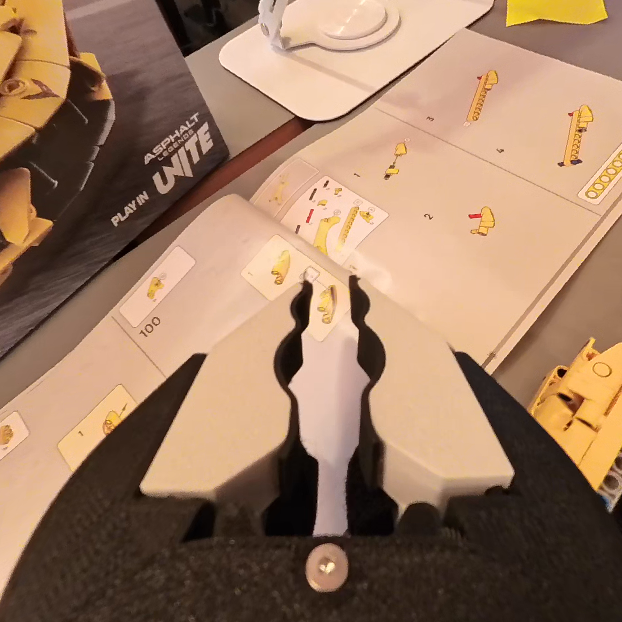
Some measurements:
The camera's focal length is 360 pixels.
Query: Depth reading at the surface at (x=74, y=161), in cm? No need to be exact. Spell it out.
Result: twenty-one centimetres
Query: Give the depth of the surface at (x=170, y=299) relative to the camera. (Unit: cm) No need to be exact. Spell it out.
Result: twenty-two centimetres
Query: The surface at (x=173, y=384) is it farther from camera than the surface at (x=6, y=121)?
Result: no
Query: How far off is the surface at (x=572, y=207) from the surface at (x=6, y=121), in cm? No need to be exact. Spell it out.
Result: thirty-one centimetres
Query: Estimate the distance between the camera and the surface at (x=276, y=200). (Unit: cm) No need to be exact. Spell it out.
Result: twenty-five centimetres
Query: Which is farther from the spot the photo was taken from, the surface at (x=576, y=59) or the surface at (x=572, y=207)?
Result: the surface at (x=576, y=59)
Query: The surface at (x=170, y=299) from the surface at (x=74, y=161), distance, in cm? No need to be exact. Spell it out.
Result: nine centimetres
